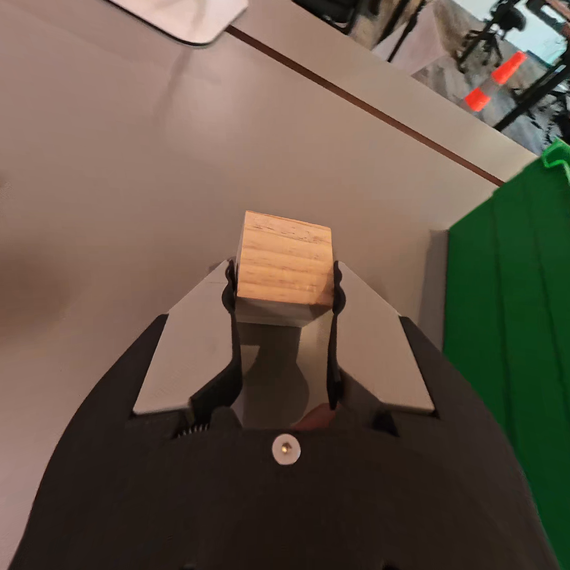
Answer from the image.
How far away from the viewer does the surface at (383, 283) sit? 21.1 cm
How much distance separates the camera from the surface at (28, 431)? 10.7 cm
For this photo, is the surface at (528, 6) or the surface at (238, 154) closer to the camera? the surface at (238, 154)
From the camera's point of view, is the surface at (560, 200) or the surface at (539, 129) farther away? the surface at (539, 129)
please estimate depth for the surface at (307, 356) 16.4 cm
